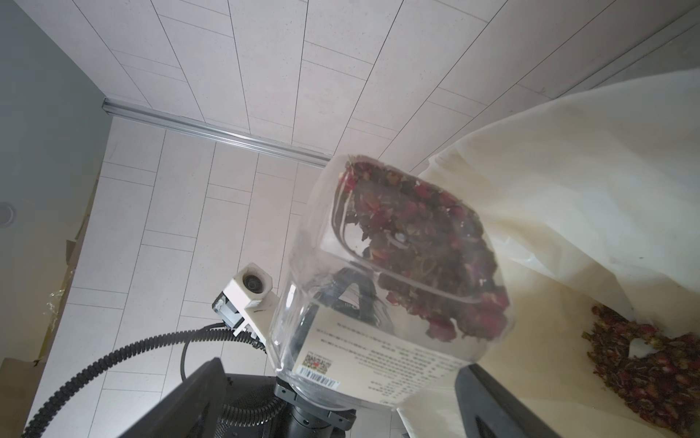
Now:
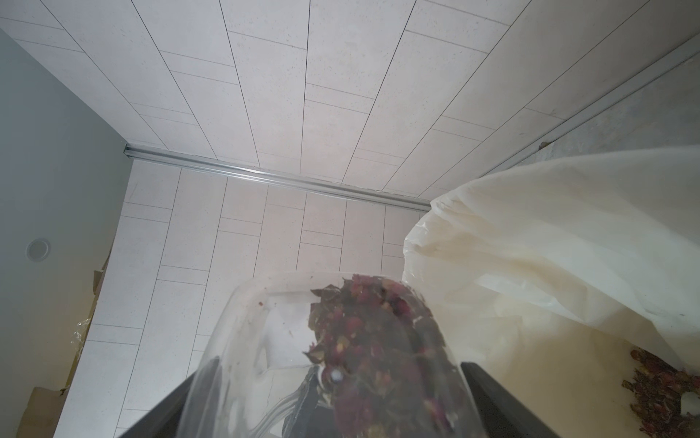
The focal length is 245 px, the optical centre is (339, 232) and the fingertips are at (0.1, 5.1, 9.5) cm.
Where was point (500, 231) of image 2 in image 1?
[491, 186]
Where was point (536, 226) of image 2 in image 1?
[525, 177]
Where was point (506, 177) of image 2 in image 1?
[504, 123]
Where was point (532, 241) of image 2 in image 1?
[520, 195]
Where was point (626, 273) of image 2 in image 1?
[599, 223]
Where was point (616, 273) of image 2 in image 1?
[590, 224]
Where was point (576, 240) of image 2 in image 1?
[560, 190]
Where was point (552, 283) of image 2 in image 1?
[532, 242]
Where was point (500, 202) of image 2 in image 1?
[496, 153]
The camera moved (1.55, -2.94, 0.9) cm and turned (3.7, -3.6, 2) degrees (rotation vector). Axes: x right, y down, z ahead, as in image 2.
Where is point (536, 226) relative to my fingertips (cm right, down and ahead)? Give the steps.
Same point in image 1: (525, 177)
Lens distortion: small, but non-square pixels can throw off triangulation
Estimated depth ≈ 17.5 cm
Right of the camera = (x - centre x) × depth / focal length = (536 - 339) × 17.5 / 245 = 14.1 cm
Down from the camera = (y - centre y) × depth / focal length = (226 - 232) × 17.5 / 245 = -0.4 cm
From the fingertips = (right, down, depth) - fingertips = (14.1, -0.4, 17.5) - (0.1, 5.1, 9.5) = (14.0, -5.5, 8.0) cm
Would the fingertips close on that exact spot? no
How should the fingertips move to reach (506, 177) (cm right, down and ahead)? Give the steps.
Same point in image 1: (504, 123)
Lens distortion: small, but non-square pixels can throw off triangulation
Estimated depth ≈ 15.3 cm
Right of the camera ≈ 10.4 cm
Down from the camera ≈ -3.2 cm
From the fingertips = (right, down, depth) - fingertips = (10.4, -3.2, 15.3) - (0.1, 5.1, 9.5) = (10.3, -8.3, 5.8) cm
Would the fingertips close on that exact spot? no
